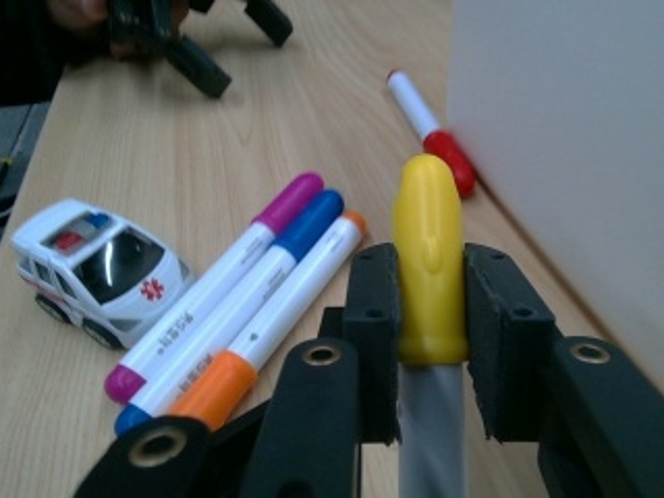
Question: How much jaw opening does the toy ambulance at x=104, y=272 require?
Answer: The real width of the toy ambulance at x=104, y=272 is roughly 6.3 cm.

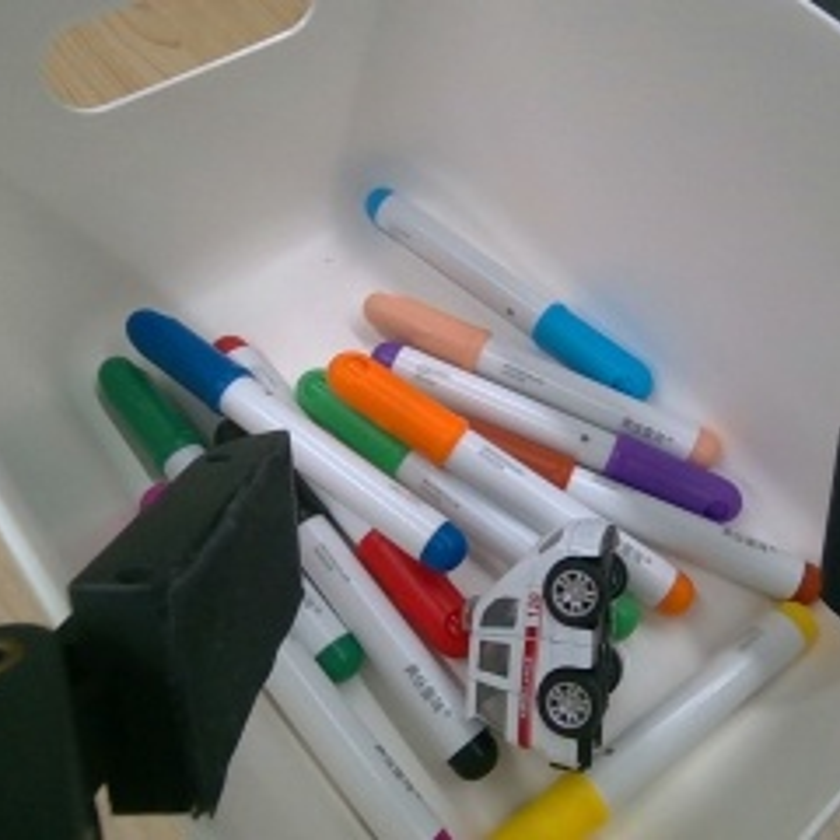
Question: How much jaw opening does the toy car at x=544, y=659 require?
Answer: The real width of the toy car at x=544, y=659 is roughly 3.8 cm.

